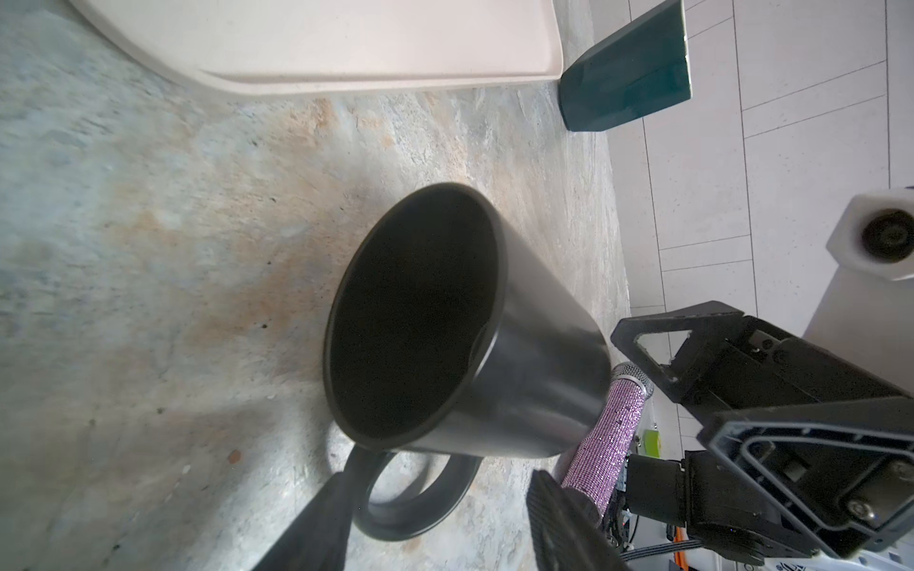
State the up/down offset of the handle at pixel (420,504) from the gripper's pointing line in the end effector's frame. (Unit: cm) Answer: Down 5.3 centimeters
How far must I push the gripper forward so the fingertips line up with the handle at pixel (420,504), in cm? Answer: 2.7 centimeters
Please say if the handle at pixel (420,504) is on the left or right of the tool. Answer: Left
